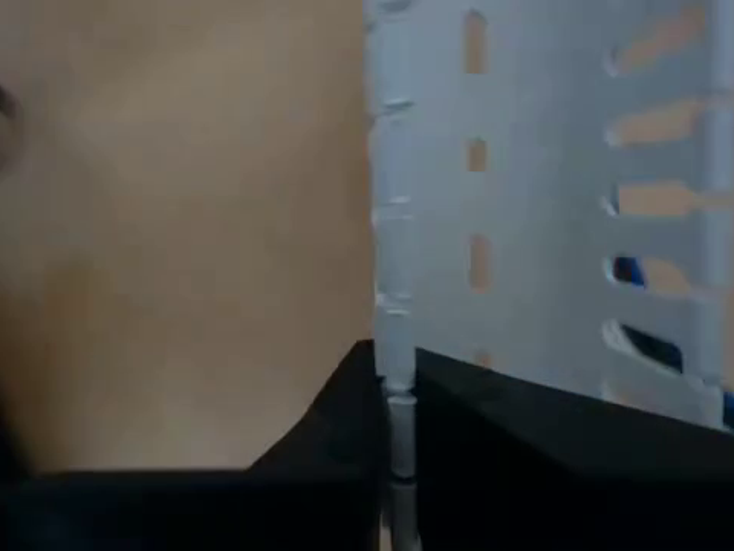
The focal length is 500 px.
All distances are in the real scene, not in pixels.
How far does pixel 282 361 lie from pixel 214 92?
0.09 metres

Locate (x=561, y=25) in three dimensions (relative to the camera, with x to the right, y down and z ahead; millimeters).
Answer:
(62, -79, 160)

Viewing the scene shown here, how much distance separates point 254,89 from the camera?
16.4 cm

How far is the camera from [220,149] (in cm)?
16.3

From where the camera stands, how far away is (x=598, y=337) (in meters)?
0.16

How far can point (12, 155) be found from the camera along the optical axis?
15.9 centimetres

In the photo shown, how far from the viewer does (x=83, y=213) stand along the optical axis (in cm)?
16.0

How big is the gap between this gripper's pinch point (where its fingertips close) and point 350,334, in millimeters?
55

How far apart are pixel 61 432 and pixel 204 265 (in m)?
0.07

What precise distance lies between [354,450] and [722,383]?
16.3 centimetres

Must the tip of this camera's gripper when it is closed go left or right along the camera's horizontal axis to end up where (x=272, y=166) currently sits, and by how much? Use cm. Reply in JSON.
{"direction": "left", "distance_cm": 3.6}

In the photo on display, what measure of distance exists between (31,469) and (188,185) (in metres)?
0.11

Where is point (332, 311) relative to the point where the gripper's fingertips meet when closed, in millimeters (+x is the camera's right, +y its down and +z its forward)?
(-16, -8, 54)

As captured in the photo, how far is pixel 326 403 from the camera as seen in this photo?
7.4 cm

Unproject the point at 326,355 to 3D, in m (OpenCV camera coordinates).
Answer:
(-0.014, 0.027, 0.164)

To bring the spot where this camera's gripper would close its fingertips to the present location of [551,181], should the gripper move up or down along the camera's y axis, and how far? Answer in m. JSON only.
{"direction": "up", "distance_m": 0.050}

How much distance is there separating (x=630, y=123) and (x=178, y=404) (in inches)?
7.02

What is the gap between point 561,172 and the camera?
161 mm

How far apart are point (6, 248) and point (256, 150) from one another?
9.0 cm

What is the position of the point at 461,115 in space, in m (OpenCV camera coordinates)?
(0.029, -0.050, 0.156)

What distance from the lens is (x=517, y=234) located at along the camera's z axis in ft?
0.52

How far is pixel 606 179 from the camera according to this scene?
0.16 metres
